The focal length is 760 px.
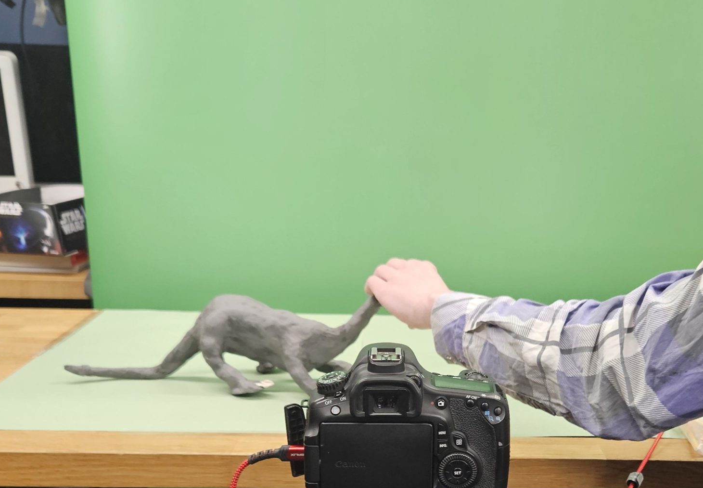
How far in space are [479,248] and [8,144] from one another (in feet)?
4.14

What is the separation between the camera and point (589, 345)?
2.30 feet

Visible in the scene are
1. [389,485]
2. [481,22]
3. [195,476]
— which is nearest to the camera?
[389,485]

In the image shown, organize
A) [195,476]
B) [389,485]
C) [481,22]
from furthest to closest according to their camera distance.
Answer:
[481,22] → [195,476] → [389,485]

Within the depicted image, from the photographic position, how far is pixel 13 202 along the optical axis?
1.80 m

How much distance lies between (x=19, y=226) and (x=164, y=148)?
56 centimetres

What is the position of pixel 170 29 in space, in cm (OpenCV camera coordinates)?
(-32, -38, 141)

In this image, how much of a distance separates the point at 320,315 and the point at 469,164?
400 mm

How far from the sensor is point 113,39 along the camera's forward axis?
4.64 feet

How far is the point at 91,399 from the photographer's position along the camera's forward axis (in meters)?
1.01

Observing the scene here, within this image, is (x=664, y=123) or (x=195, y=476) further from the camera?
(x=664, y=123)

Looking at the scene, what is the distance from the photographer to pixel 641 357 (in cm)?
65

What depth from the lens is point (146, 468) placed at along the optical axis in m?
0.85

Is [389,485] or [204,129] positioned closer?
[389,485]

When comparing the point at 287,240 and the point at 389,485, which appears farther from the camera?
the point at 287,240

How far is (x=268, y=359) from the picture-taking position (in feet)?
3.62

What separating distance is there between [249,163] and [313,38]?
10.1 inches

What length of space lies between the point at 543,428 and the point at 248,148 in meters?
0.80

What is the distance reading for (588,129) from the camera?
1412 millimetres

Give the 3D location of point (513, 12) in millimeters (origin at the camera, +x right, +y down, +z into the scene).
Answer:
(290, -411, 1385)

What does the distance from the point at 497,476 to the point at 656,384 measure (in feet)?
0.52

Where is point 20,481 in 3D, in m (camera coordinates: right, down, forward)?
(-0.37, 0.27, 0.85)

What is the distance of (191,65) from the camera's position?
1.42m
